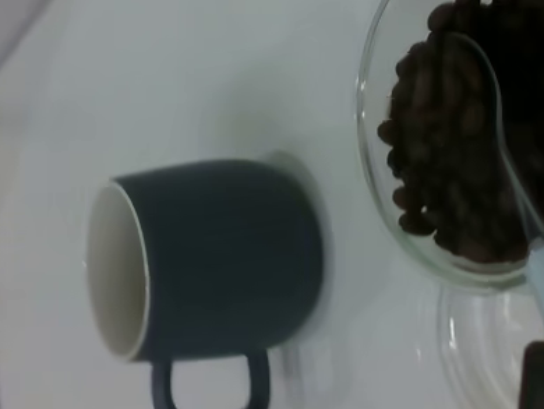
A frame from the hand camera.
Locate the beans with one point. [469, 179]
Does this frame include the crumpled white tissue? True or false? false
